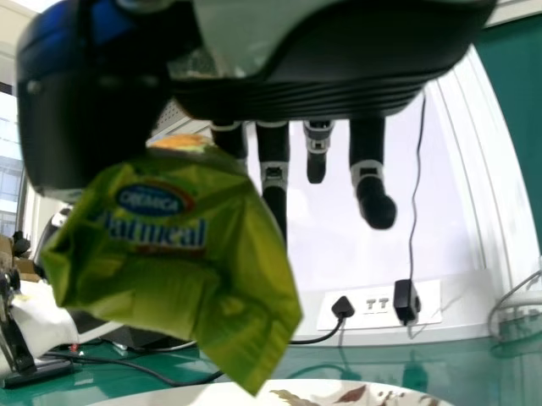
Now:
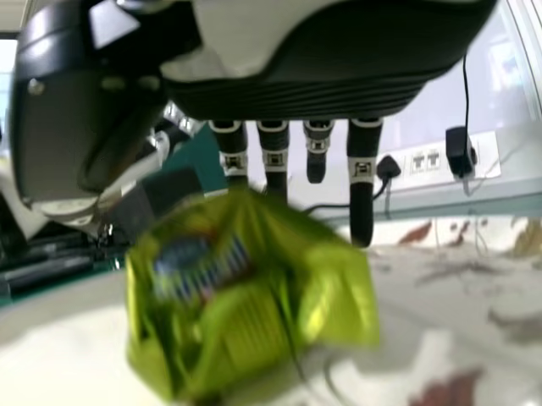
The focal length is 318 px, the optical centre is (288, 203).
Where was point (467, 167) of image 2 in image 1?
[411, 315]
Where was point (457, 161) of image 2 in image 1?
[402, 311]
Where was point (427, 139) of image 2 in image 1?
[379, 283]
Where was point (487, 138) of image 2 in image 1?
[432, 286]
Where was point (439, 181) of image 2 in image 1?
[386, 324]
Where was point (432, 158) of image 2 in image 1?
[382, 302]
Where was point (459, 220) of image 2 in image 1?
[385, 390]
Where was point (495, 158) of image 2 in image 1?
[437, 306]
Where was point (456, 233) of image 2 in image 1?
[382, 399]
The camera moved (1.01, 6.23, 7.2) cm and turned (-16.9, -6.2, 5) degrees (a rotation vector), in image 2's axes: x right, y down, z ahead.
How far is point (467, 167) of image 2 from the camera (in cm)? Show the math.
Match in image 1: (411, 315)
Lens distortion: too large to triangulate
Estimated depth ≈ 36.7 cm
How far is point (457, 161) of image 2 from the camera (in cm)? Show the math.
Match in image 1: (402, 311)
Lens distortion: too large to triangulate
Estimated depth ≈ 36.5 cm
